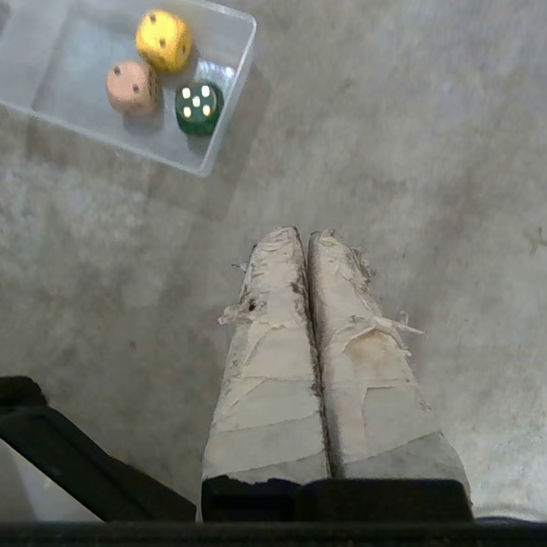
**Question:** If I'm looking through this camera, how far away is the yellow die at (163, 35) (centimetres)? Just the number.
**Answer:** 54

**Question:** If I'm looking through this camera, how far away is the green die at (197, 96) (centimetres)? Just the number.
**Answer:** 54

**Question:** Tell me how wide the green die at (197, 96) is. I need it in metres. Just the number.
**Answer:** 0.05

